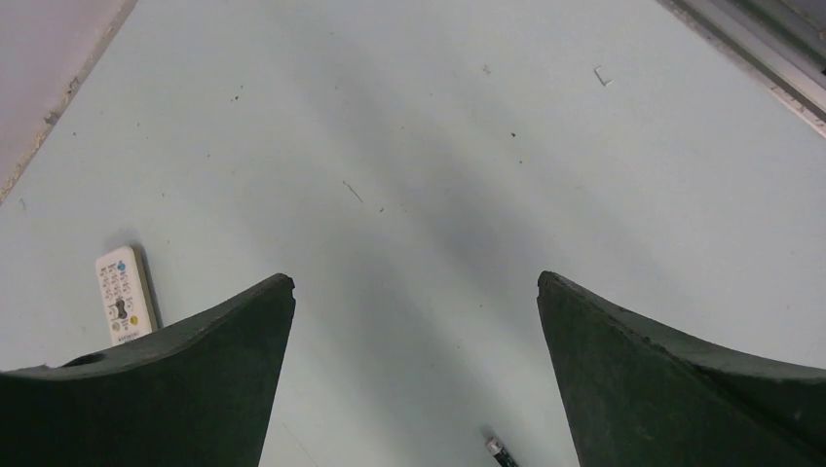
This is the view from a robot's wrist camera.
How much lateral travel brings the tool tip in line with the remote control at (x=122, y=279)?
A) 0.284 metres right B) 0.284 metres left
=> B
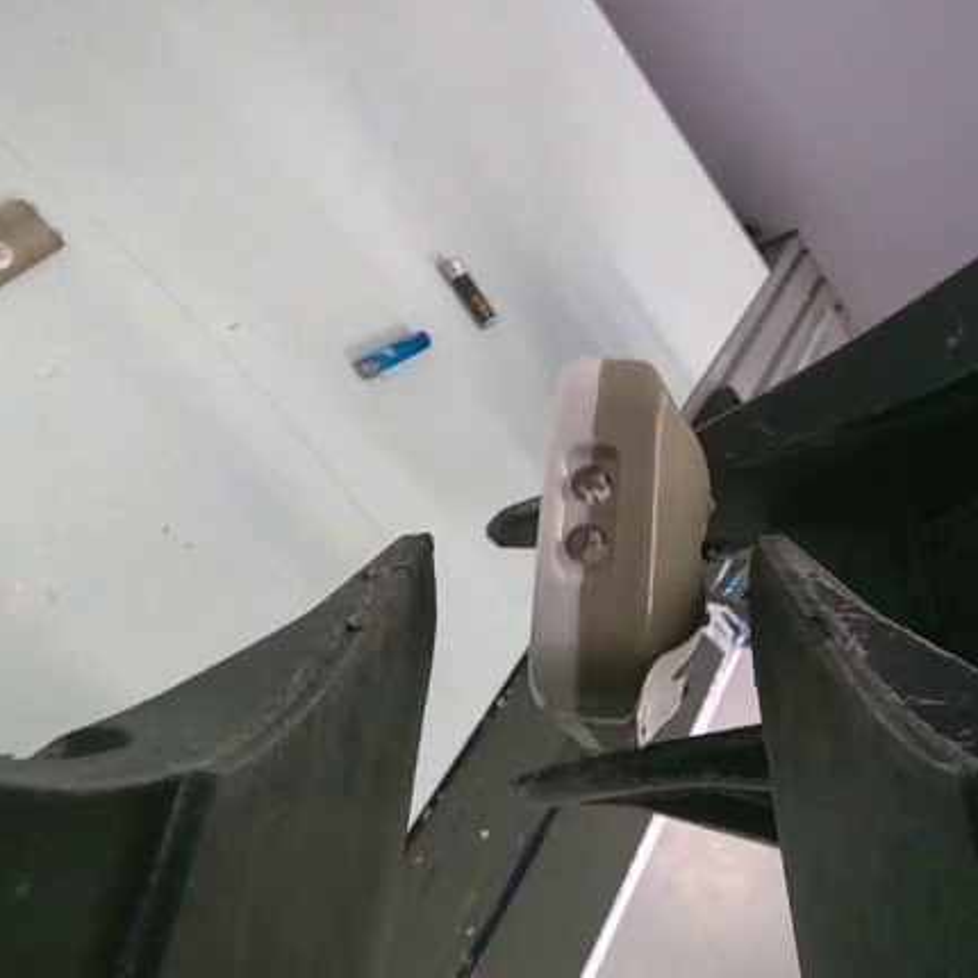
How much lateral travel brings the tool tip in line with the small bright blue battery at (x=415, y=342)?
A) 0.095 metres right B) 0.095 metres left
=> B
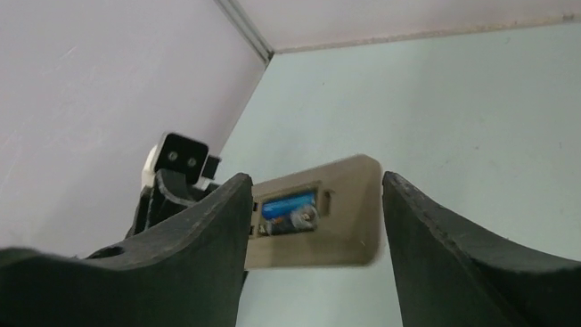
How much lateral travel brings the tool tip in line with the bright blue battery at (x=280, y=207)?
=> 0.019 metres left.
